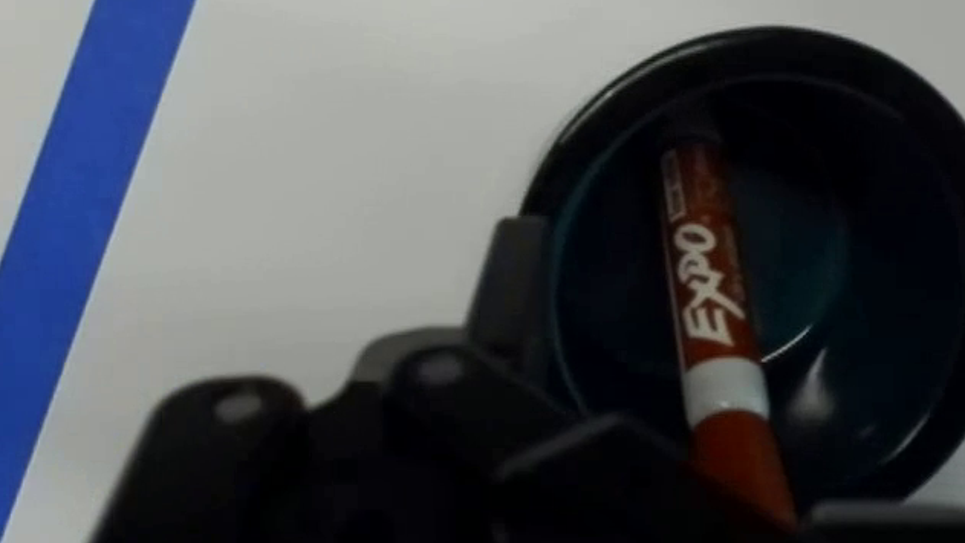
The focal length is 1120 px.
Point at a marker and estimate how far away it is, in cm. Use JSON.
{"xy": [707, 266], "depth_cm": 24.5}
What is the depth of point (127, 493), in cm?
9.6
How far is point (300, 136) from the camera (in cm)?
29.8
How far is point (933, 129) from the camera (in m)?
0.227
